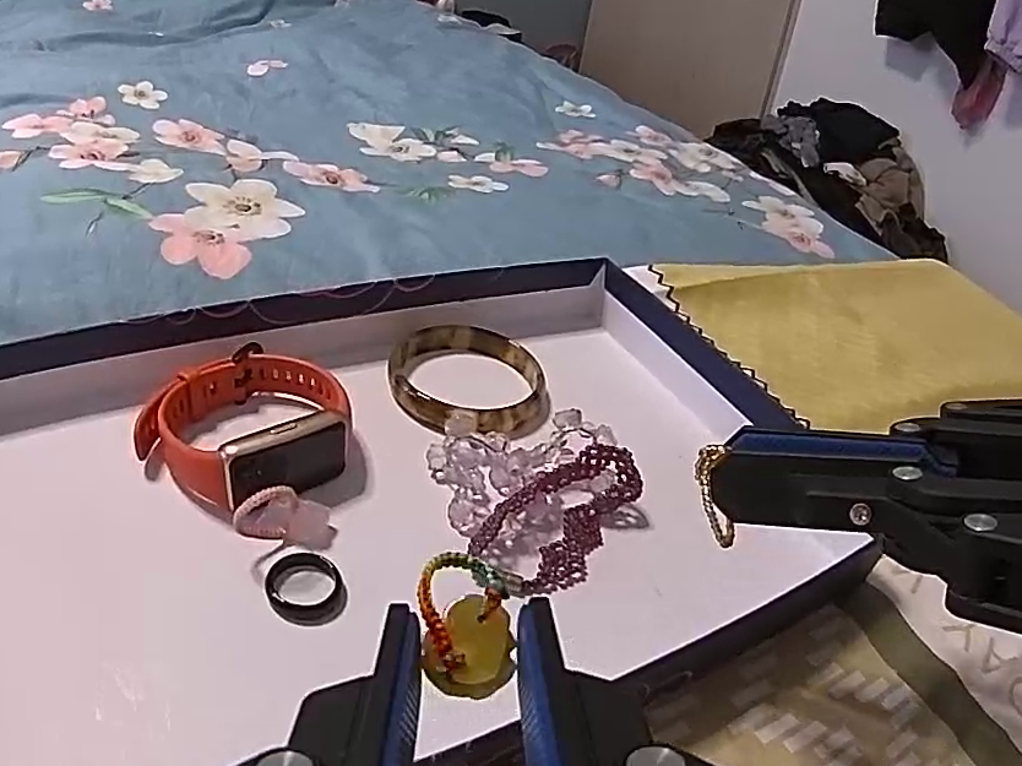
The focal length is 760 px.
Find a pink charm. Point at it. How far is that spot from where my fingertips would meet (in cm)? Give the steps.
Where the fingertips would meet: pixel (462, 628), depth ≈ 13.1 cm
Pink charm: pixel (280, 516), depth ≈ 22.3 cm
Ahead = object depth - fingertip depth = 22.3 - 13.1 = 9.2 cm
Right of the fingertips ≈ -5.5 cm
Down from the fingertips ≈ -0.9 cm
Straight-line distance = √(ahead² + right² + down²) = √(9.2² + (-5.5)² + (-0.9)²) = 10.8 cm
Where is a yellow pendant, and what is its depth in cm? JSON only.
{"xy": [472, 661], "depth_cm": 12.7}
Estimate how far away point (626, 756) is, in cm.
8.1
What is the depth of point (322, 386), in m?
0.264
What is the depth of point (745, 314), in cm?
38.7
